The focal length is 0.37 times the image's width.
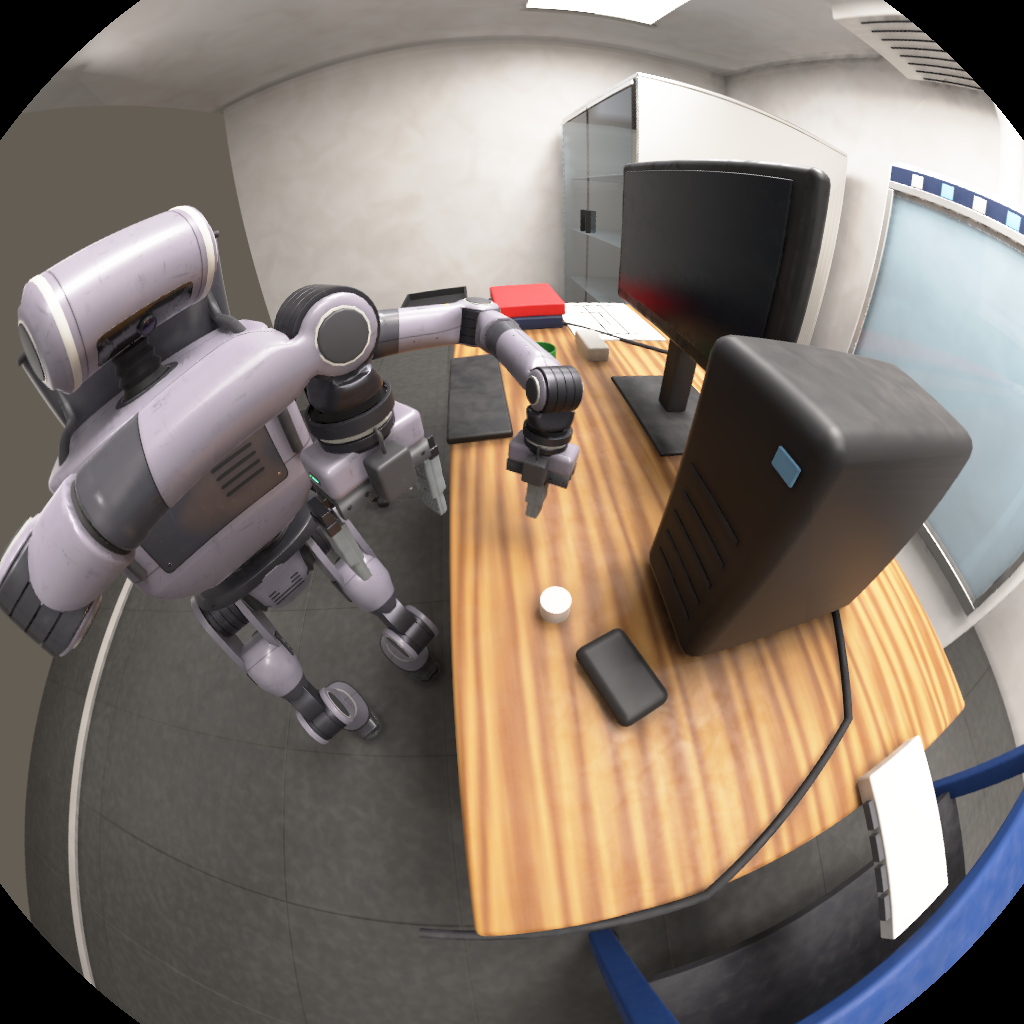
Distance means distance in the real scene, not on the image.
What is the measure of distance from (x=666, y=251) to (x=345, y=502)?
0.799m

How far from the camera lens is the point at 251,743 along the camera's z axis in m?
1.012

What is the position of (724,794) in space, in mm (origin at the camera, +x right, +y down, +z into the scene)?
(272, 362, 340)

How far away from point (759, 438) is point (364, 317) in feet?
1.046

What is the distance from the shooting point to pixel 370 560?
810 millimetres

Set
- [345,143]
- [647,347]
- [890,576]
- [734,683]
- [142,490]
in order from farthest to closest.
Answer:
[345,143] > [647,347] > [890,576] > [734,683] > [142,490]

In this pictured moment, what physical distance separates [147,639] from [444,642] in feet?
5.472

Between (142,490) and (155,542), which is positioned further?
(155,542)

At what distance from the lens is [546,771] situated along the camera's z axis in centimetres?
39.4

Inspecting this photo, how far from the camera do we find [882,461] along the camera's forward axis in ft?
0.676

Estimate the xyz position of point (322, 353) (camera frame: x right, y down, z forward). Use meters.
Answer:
(-0.112, -0.093, 0.192)

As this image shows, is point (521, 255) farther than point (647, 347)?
Yes

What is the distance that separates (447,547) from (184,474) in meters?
1.478

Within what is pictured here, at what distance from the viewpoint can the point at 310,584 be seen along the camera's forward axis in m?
1.511

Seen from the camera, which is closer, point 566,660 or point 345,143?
point 566,660

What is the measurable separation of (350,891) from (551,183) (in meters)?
4.794

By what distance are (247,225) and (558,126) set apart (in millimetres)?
3156

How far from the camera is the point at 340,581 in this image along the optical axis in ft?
2.522

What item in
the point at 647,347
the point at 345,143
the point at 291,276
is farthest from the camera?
the point at 291,276

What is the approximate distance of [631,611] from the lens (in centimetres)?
54.1

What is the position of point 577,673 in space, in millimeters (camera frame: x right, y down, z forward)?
(89, 220, 483)

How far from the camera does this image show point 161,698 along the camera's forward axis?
3.500 ft

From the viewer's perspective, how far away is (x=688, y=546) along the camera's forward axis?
43.9 cm
